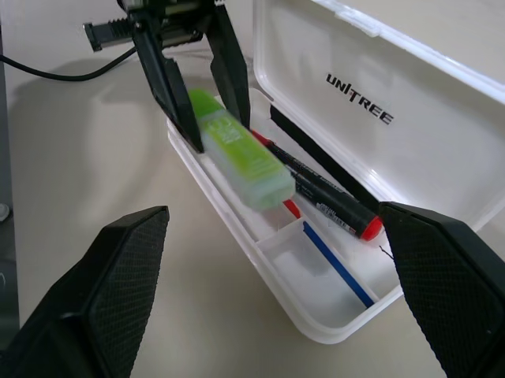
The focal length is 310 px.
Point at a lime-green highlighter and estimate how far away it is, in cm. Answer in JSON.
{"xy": [258, 177], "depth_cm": 15.0}
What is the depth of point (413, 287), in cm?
8.0
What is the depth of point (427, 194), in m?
0.171
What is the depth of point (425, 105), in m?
0.149
